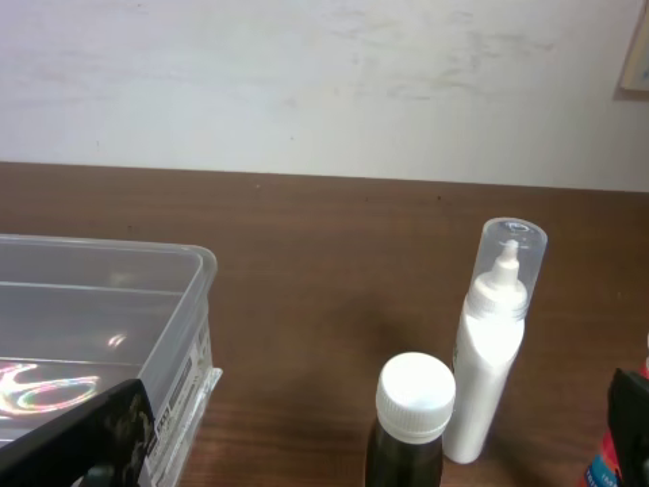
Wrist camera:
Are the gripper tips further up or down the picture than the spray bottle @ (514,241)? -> down
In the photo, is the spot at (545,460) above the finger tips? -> no
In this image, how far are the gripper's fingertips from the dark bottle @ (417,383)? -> approx. 7.7cm
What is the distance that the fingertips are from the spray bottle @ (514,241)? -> approx. 13.7cm
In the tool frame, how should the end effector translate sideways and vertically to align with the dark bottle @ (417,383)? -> 2.1cm to the right; 4.7cm down
